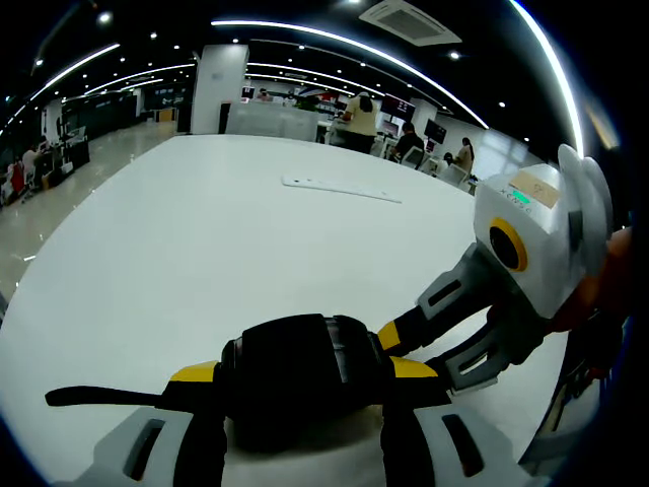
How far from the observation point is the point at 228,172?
0.414 meters

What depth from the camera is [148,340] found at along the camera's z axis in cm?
12.7

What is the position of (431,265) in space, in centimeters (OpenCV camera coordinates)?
(18.7, 1.4, 30.8)

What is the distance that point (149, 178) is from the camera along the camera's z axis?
33.8cm

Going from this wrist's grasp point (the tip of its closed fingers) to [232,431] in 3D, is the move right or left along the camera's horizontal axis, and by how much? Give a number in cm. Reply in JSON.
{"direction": "left", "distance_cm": 5.7}

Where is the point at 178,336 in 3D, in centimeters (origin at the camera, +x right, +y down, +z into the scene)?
(-10.9, 6.4, 14.0)

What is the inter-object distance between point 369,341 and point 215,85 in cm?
588.5

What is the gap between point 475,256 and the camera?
0.422 feet

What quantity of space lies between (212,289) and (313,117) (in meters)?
1.111

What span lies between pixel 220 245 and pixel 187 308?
3.72 inches

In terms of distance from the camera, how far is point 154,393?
98 millimetres

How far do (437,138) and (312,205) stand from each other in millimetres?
5414

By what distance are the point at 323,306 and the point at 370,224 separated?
0.681 ft

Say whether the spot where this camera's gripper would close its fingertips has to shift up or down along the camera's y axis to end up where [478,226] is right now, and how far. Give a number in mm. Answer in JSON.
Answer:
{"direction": "up", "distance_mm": 77}

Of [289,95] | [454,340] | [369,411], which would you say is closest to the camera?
[369,411]

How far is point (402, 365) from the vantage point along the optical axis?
8.7cm

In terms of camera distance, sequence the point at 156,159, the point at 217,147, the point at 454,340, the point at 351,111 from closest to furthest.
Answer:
the point at 454,340 < the point at 156,159 < the point at 217,147 < the point at 351,111

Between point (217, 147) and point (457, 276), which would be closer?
point (457, 276)

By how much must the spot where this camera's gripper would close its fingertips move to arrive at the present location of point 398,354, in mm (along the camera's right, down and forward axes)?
(60, 16, 27)

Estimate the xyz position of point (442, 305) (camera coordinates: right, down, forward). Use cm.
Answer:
(9.0, 3.4, 12.9)

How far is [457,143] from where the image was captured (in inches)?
187.38

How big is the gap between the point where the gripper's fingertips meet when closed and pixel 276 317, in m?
0.075

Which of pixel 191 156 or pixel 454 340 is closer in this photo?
pixel 454 340

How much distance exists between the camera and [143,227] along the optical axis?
0.733 feet

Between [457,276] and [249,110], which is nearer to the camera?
[457,276]

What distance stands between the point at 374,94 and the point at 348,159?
6.484 meters

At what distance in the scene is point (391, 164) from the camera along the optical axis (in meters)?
0.963
